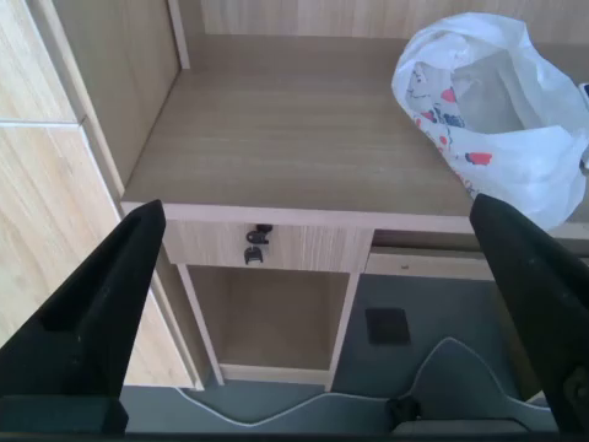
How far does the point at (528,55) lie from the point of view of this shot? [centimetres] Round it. 57 cm
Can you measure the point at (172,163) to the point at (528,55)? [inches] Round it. 20 in
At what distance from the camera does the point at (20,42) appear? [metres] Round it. 0.33 m
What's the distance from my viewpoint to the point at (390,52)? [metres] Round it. 0.73 m
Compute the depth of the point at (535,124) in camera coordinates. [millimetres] 543 mm
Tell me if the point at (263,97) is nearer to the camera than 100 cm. Yes
